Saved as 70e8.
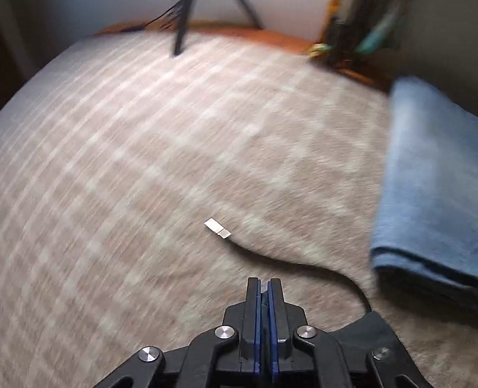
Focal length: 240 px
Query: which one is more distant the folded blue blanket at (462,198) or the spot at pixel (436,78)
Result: The spot at pixel (436,78)
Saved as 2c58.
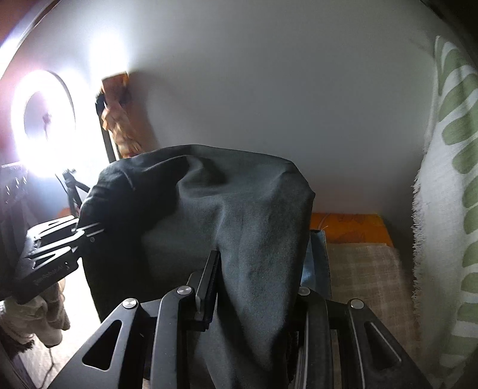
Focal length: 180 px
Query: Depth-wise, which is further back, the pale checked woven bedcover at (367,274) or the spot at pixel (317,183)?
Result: The spot at pixel (317,183)
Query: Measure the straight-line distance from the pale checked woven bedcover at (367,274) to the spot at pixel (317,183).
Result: 18.7 centimeters
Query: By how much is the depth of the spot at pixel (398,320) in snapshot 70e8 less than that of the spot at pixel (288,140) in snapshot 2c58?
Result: 14.9 centimeters
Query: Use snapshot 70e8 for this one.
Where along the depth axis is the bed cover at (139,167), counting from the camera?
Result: 18.8 centimeters
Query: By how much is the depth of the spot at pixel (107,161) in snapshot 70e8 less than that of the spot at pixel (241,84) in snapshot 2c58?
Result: 3.3 centimeters
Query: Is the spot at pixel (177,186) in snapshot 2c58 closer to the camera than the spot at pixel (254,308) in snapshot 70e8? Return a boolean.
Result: False
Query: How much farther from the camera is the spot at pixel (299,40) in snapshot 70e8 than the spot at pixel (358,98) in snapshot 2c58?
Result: 9.5 centimeters
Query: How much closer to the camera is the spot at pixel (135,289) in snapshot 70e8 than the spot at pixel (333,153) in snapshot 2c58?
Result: 13.0 centimeters
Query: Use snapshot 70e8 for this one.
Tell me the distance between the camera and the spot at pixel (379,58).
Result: 26.2 centimeters
